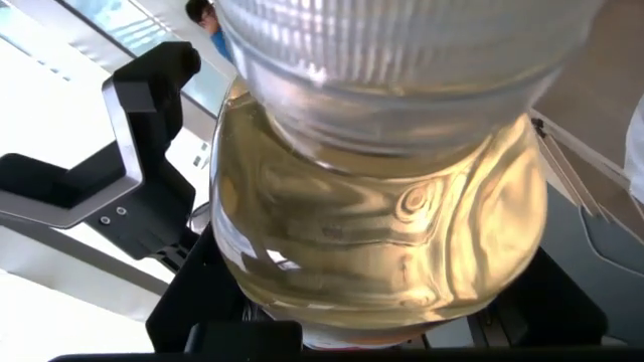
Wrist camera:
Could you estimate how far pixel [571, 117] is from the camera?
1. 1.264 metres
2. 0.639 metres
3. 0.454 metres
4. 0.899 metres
2. 0.639 metres
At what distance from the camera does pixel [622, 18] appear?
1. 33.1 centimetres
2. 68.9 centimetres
2. 68.9 centimetres
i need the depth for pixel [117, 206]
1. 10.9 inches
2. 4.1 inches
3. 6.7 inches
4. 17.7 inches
1. 10.9 inches
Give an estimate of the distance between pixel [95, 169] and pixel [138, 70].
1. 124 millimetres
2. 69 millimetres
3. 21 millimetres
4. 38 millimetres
1. 124 millimetres
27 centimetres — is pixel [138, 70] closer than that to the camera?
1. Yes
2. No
1. Yes
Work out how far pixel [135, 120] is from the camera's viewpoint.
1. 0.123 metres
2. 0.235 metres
2. 0.235 metres
